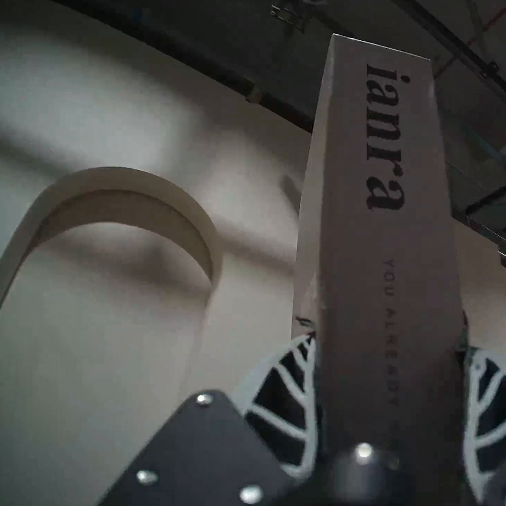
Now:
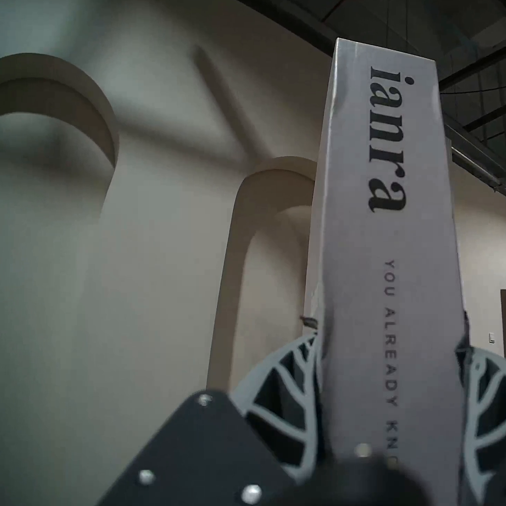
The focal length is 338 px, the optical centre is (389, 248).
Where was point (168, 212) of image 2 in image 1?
[266, 323]
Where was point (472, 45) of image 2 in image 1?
[502, 156]
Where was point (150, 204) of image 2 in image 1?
[250, 317]
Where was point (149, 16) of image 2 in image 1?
[243, 148]
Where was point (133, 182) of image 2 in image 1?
[235, 296]
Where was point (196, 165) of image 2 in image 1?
[289, 280]
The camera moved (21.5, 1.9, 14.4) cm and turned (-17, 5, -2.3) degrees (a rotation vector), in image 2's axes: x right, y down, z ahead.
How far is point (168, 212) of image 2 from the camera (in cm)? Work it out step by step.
In image 1: (266, 323)
Lens distortion: too large to triangulate
Depth by eye: about 127.7 cm
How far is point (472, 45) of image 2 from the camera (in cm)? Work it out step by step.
In image 1: (502, 156)
Lens distortion: too large to triangulate
Depth by eye: about 402.3 cm
